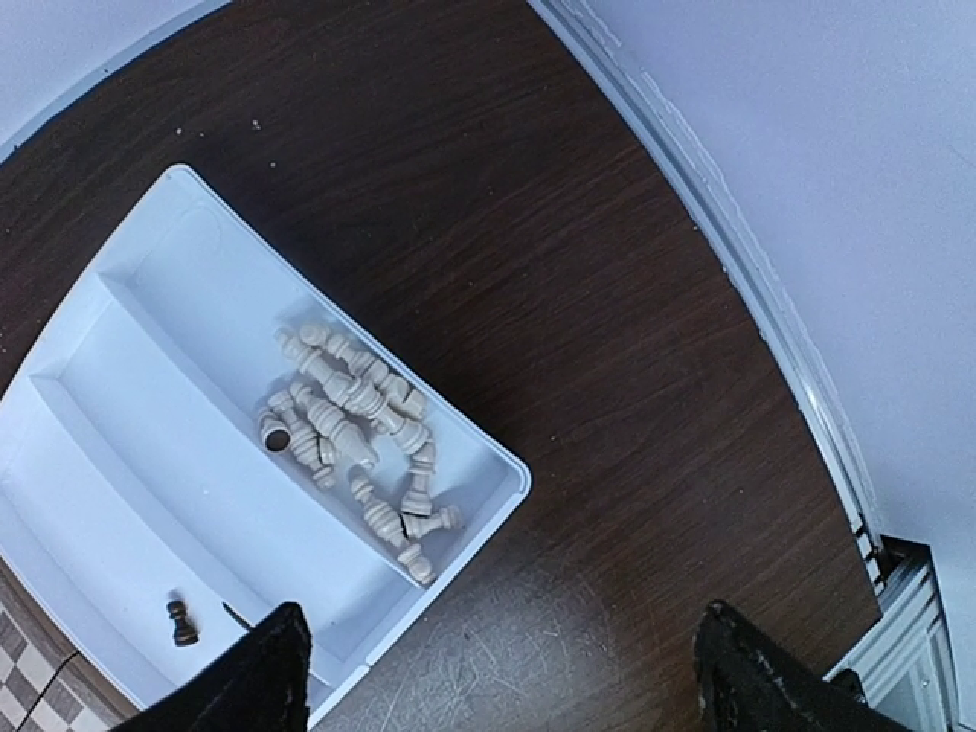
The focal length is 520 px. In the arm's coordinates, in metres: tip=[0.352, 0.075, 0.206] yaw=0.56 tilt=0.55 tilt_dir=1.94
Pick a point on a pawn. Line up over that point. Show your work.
Pawn: pixel (449, 519)
Where the gripper would land: (465, 504)
Error right in the picture ~ -0.009 m
Error up in the picture ~ -0.007 m
Picture right, in the arm's axes = (cos(yaw), sin(yaw)) = (cos(0.56), sin(0.56)) = (0.847, 0.531)
Picture up, in the arm's axes = (-sin(yaw), cos(yaw)) = (-0.531, 0.847)
Move = error right * picture right + error up * picture up = -0.009 * (0.847, 0.531) + (-0.007) * (-0.531, 0.847) = (-0.004, -0.011) m
Goal = tip + move = (0.352, 0.075) + (-0.004, -0.011) = (0.348, 0.064) m
Length of the move = sqrt((-0.004)**2 + (-0.011)**2) = 0.012 m
Lined up before the move (within 0.02 m)? 0.012 < 0.02, so yes
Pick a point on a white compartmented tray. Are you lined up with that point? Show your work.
White compartmented tray: pixel (144, 494)
Where the gripper would land: (465, 504)
Error right in the picture ~ -0.199 m
Error up in the picture ~ -0.001 m
Picture right, in the arm's axes = (cos(yaw), sin(yaw)) = (cos(0.56), sin(0.56)) = (0.847, 0.531)
Picture up, in the arm's axes = (-sin(yaw), cos(yaw)) = (-0.531, 0.847)
Move = error right * picture right + error up * picture up = -0.199 * (0.847, 0.531) + (-0.001) * (-0.531, 0.847) = (-0.168, -0.107) m
Goal = tip + move = (0.352, 0.075) + (-0.168, -0.107) = (0.184, -0.032) m
Length of the move = sqrt((-0.168)**2 + (-0.107)**2) = 0.199 m
Lined up (within 0.02 m)? 0.199 >= 0.02, so no
